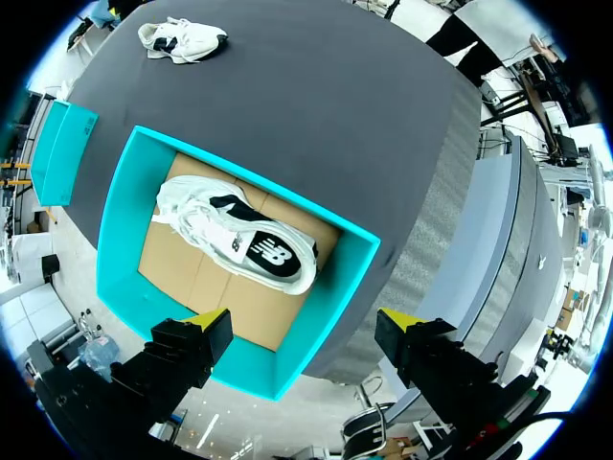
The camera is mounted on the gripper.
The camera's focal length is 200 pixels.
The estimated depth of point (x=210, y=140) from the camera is 321 millimetres.
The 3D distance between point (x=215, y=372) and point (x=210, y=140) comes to 406 millimetres.
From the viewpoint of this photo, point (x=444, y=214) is 378 millimetres away.
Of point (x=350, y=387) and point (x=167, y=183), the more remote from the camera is point (x=350, y=387).
